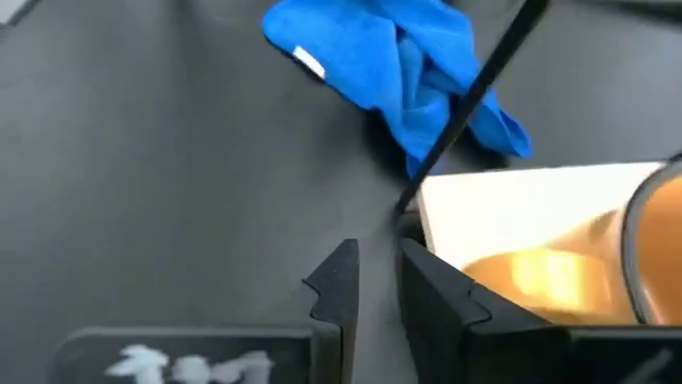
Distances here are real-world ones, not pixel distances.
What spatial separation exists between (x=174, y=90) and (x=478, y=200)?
245mm

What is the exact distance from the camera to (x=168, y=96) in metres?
0.273

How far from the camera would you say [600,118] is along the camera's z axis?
0.324 m

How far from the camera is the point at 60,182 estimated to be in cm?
23.4

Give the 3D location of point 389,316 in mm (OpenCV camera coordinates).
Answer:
(32, 82, 226)

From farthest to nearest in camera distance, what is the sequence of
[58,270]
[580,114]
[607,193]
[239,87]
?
[580,114]
[239,87]
[607,193]
[58,270]

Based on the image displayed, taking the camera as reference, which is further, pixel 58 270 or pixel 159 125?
pixel 159 125

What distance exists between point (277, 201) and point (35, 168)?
16.7cm

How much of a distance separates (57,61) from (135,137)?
0.098 m

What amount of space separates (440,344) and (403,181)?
20.6 centimetres

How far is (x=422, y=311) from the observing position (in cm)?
7.9

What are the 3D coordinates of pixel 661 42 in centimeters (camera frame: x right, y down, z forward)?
(35.8, -16.8, 38.1)

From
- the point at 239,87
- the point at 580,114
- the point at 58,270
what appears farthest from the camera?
the point at 580,114

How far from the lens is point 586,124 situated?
0.319 m

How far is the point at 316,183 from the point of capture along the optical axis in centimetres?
25.9

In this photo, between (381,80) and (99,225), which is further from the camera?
(381,80)

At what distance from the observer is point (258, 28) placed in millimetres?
314

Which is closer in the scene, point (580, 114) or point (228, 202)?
point (228, 202)

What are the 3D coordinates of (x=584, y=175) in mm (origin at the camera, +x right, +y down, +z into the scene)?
(171, -11, 240)

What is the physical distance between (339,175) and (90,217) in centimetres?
17.2

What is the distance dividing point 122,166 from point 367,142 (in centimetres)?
18.2

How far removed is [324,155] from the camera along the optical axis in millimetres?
269

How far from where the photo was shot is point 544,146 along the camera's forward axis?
0.992ft
